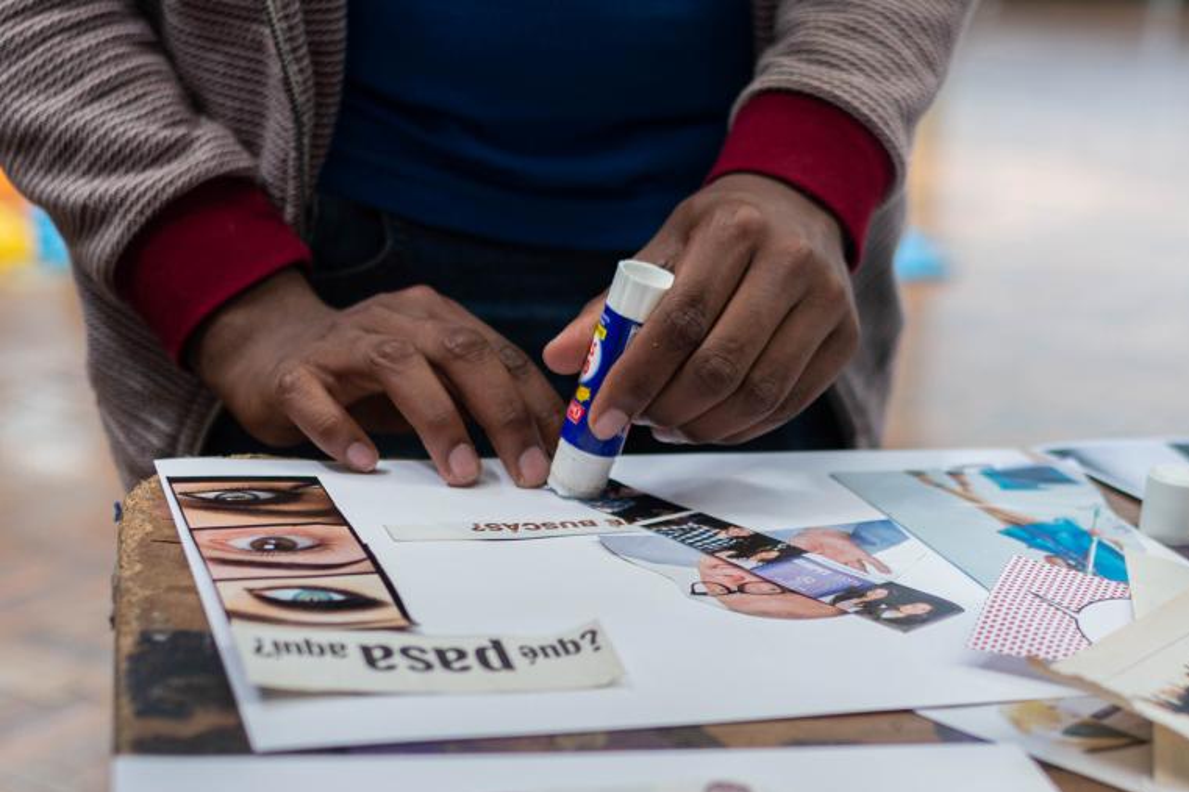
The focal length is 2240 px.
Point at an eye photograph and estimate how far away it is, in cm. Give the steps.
Position in the image: (314, 602)
Edges: (221, 597), (399, 606)
Apparent size = √((399 - 221)² + (606 - 597)²) = 178 px
True size ≈ 5.7 cm
Distance from the camera = focal length · true size / apparent size = 2240 · 5.7 / 178 = 71.7 cm
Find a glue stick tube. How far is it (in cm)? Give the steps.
Position in the image: (602, 356)
Edges: (567, 494), (639, 263)
Apparent size = √((639 - 567)² + (494 - 263)²) = 242 px
True size ≈ 9.1 cm
Distance from the camera = focal length · true size / apparent size = 2240 · 9.1 / 242 = 84.2 cm
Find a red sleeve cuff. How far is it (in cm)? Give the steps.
Position in the image: (203, 256)
Edges: (133, 306), (274, 206)
Apparent size = √((274 - 133)² + (306 - 206)²) = 173 px
True size ≈ 7.1 cm
Distance from the camera = focal length · true size / apparent size = 2240 · 7.1 / 173 = 91.9 cm
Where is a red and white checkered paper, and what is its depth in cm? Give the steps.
Position in the image: (1035, 616)
Edges: (969, 639), (1119, 581)
Apparent size = √((1119 - 969)² + (639 - 581)²) = 161 px
True size ≈ 5.5 cm
Distance from the camera = focal length · true size / apparent size = 2240 · 5.5 / 161 = 76.5 cm
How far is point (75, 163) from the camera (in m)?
0.92
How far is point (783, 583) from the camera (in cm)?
77.9
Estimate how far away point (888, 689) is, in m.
0.70
